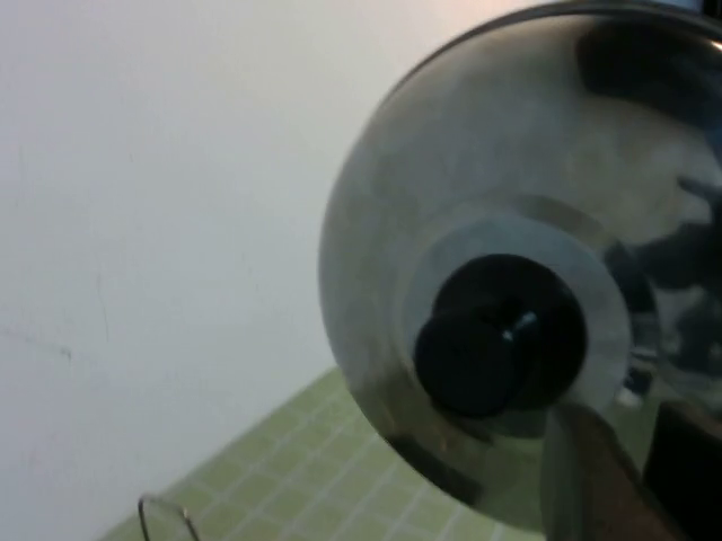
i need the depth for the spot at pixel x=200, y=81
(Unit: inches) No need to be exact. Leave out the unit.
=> 25
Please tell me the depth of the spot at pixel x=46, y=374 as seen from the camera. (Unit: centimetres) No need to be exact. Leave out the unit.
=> 54
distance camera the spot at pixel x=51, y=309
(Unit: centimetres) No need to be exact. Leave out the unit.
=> 54
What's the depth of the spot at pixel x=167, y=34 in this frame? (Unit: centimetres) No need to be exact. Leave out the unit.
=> 59
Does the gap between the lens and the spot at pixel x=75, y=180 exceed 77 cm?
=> Nope
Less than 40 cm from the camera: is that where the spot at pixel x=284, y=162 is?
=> Nope
